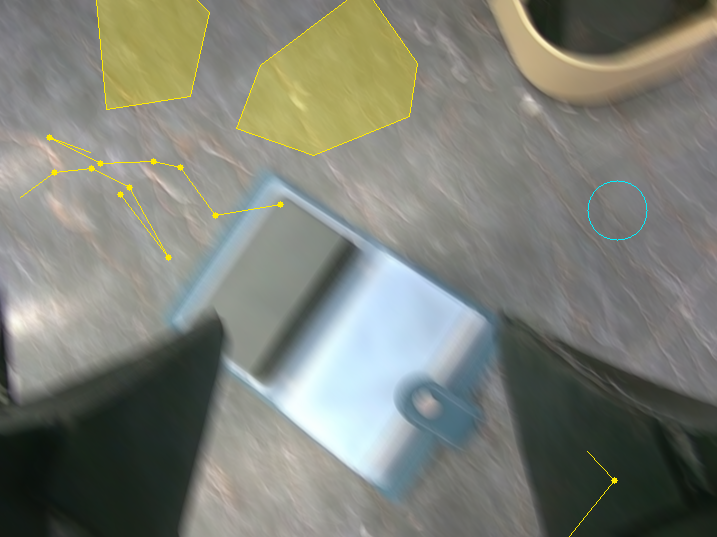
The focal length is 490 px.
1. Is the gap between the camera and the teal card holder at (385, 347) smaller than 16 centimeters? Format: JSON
{"estimate": false}
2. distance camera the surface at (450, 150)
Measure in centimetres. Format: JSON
{"estimate_cm": 25.9}
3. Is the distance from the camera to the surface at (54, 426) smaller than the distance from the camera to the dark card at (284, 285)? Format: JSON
{"estimate": true}
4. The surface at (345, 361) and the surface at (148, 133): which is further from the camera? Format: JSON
{"estimate": "surface at (148, 133)"}
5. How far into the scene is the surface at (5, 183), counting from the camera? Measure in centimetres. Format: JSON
{"estimate_cm": 31.1}
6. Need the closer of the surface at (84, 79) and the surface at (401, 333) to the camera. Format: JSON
{"estimate": "surface at (401, 333)"}
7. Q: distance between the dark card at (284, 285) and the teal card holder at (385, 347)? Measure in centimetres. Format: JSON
{"estimate_cm": 6.1}
